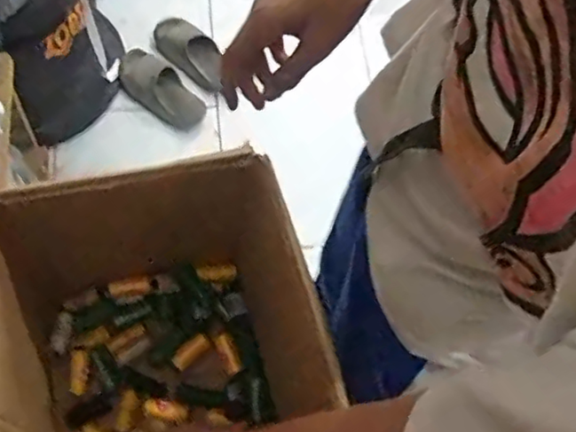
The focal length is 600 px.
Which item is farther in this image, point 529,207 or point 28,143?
point 28,143

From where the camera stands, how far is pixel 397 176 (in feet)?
1.590

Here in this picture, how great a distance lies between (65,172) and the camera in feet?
4.505

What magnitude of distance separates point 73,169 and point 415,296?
3.615 feet

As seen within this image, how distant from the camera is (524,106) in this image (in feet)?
0.879

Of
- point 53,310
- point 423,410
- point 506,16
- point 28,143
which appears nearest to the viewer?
point 506,16

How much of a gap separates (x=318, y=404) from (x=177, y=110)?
1.000 meters

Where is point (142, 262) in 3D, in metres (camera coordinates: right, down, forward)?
(-0.188, 0.059, 0.748)

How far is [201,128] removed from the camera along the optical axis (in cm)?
151.0

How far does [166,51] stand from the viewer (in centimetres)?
154.0

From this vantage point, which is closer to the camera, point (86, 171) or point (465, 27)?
point (465, 27)

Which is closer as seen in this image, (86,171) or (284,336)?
(284,336)

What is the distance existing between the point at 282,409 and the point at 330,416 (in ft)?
0.186

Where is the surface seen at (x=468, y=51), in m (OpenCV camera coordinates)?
(0.082, -0.076, 0.302)

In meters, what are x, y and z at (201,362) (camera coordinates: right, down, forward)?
(-0.108, 0.182, 0.719)

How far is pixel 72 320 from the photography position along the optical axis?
2.295 ft

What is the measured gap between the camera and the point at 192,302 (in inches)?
29.33

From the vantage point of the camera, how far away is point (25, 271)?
68.9 cm

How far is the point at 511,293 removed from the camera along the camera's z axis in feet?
1.099

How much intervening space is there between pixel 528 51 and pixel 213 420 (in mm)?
559

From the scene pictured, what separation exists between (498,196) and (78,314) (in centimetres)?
55.4

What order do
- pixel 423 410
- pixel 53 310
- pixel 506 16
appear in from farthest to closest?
pixel 53 310, pixel 423 410, pixel 506 16

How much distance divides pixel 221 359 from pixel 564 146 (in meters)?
0.554
